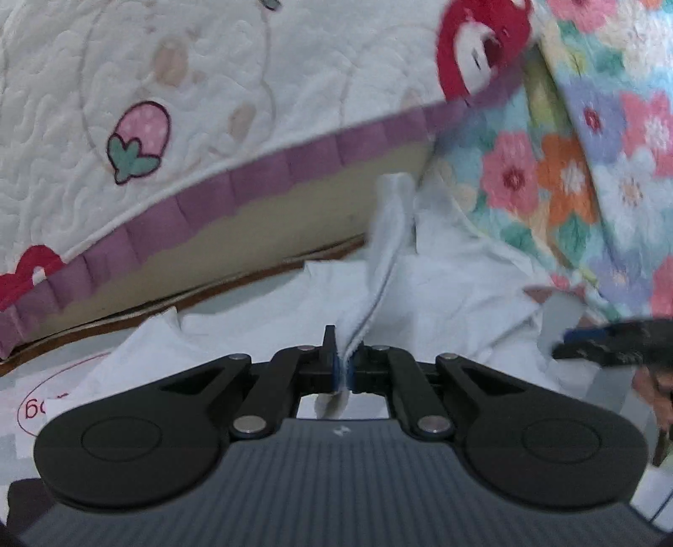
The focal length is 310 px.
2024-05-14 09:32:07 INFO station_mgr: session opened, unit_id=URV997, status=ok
how far away is the white garment at (442, 295) from the camera in this shot Answer: 372 millimeters.
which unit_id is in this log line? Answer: The unit_id is URV997.
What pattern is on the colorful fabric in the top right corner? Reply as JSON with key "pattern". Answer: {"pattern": "floral"}
Do you think the spot at pixel (211, 410) or the spot at pixel (528, 85) is closer to the camera? Answer: The spot at pixel (211, 410).
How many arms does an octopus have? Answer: An octopus has eight arms.
Would you say the spot at pixel (257, 59) or the spot at pixel (272, 264) is farther from the camera? Answer: The spot at pixel (272, 264).
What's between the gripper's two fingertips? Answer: A fold of white cloth is between the gripper's fingertips.
Report the depth value at the spot at pixel (439, 127). Answer: 364 millimeters.
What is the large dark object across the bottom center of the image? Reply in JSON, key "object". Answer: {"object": "robot gripper"}
